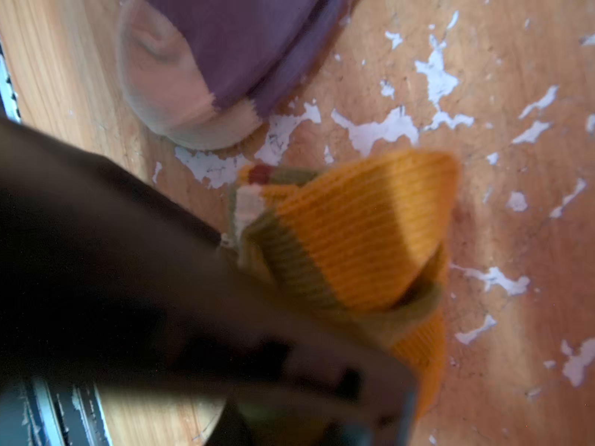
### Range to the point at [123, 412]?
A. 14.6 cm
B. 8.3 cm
A. 14.6 cm

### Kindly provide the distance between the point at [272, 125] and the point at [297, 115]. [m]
0.011 m

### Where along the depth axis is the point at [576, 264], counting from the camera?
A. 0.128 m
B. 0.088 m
B. 0.088 m

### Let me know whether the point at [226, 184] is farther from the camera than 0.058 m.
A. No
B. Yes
B. Yes

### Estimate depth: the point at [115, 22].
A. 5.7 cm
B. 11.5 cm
B. 11.5 cm

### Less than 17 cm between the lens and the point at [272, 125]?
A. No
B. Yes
B. Yes

